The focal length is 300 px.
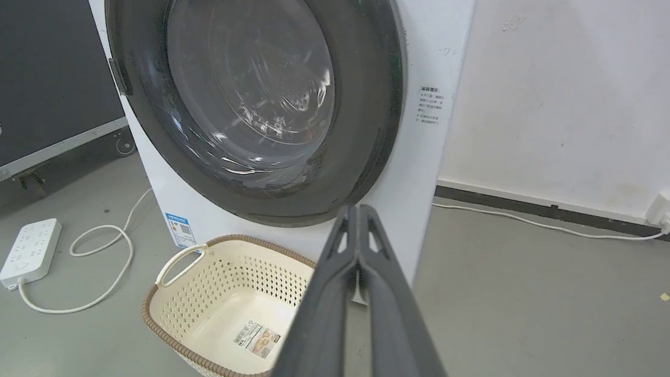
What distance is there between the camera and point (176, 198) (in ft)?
2.237

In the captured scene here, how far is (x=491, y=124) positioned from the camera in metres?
0.852

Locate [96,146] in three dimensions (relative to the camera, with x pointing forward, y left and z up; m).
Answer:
(1.348, 1.072, 0.191)

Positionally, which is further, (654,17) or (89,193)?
(89,193)

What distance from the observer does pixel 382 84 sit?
0.347 meters

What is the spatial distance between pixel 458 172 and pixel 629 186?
19.22 inches

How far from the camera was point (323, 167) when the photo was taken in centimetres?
44.6

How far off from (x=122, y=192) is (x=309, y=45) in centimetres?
100.3

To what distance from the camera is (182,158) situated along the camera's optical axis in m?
0.554

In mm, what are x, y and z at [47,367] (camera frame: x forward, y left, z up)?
(554, 561, -349)

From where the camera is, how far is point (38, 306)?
26.47 inches

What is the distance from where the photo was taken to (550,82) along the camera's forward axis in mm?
746

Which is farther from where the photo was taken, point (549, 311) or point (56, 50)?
point (56, 50)

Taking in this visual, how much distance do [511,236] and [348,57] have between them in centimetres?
77.8

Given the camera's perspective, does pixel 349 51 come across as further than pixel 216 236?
No

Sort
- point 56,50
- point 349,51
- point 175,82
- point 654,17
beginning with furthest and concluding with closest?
1. point 56,50
2. point 654,17
3. point 175,82
4. point 349,51

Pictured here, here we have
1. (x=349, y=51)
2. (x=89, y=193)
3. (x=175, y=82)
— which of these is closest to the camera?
(x=349, y=51)

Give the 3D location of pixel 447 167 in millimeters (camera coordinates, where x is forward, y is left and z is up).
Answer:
(974, -376, 70)

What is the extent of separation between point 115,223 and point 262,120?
719mm

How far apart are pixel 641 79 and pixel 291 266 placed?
0.959 metres

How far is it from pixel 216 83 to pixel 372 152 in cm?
31.6

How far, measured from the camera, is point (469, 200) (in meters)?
0.998

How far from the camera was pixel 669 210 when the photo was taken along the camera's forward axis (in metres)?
0.757
